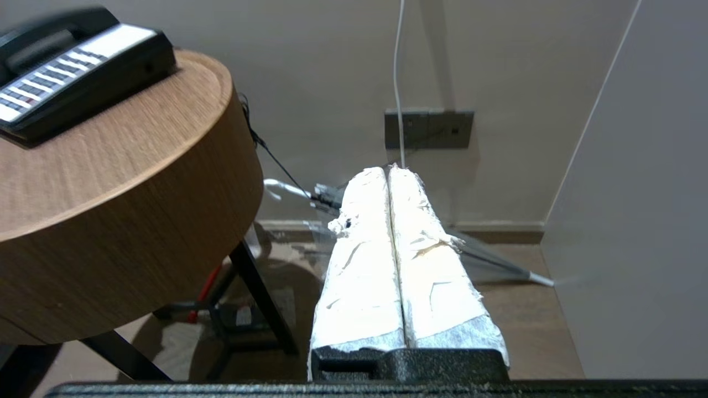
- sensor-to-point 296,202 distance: 35 in.
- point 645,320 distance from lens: 20 in.
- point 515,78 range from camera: 25 in.
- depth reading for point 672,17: 18 in.
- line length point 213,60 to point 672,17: 25 in.
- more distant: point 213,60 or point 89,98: Point 213,60.
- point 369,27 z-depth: 23 in.
